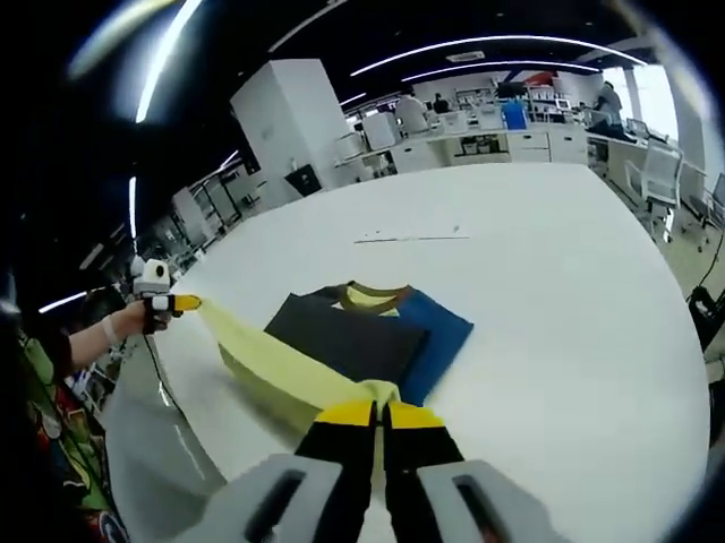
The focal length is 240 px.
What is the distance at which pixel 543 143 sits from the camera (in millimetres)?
1403

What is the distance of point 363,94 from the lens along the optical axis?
15.158 ft

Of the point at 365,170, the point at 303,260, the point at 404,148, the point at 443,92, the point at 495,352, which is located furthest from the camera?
the point at 443,92

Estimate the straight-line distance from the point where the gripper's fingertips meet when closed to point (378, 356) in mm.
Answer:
168

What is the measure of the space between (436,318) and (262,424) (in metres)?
0.29

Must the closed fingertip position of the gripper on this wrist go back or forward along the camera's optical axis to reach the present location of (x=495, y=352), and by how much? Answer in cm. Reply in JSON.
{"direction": "forward", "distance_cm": 12.3}

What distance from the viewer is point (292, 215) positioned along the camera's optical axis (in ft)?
3.79

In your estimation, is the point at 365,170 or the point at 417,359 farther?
the point at 365,170

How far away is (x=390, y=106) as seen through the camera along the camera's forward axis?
166.33 inches

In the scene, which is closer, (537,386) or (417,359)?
(537,386)

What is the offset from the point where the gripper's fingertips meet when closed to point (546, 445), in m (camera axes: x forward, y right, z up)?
(0.017, 0.151, -0.095)

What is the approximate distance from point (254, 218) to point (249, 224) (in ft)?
0.50

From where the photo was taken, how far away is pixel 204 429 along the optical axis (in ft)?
0.93

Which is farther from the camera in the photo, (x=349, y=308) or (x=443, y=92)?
(x=443, y=92)

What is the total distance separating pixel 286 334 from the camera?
0.39 meters

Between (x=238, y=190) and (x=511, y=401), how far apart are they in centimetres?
652.3

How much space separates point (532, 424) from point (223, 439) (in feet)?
1.36

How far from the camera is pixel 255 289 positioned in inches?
24.28

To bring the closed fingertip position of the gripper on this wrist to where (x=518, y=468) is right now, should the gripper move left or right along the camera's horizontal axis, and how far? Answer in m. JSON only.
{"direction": "right", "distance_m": 0.120}

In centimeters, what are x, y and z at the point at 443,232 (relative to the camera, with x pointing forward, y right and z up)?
(50.0, 14.9, 12.2)

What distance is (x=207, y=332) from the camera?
536 mm

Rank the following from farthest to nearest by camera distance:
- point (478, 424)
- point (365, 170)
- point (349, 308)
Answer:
point (365, 170)
point (349, 308)
point (478, 424)

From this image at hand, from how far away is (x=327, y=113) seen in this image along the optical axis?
8.640 ft

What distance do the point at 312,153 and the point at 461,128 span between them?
176.3cm

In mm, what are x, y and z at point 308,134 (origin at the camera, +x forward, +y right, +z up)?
(2441, -830, 1921)

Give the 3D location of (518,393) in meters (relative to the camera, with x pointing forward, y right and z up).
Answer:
(0.202, 0.151, -0.111)

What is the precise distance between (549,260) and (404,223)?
0.37 metres
